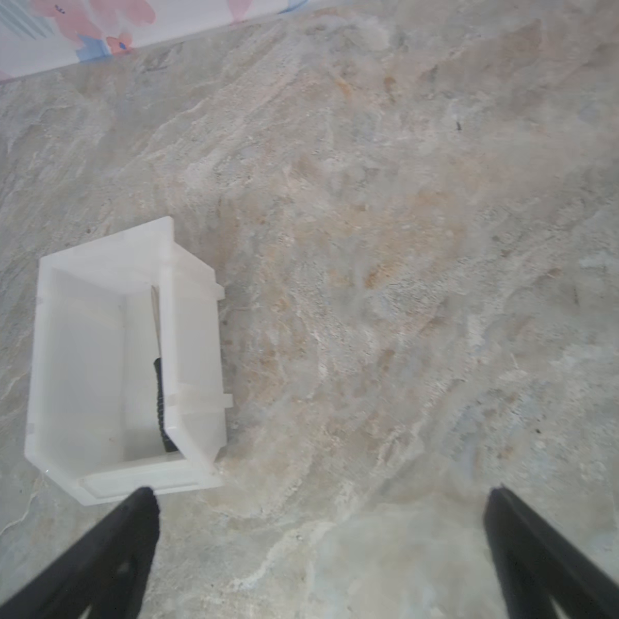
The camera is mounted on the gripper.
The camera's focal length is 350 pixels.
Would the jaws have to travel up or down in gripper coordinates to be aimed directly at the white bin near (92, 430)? down
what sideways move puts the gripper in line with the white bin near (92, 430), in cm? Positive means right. -19.8
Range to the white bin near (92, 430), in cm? 28.0
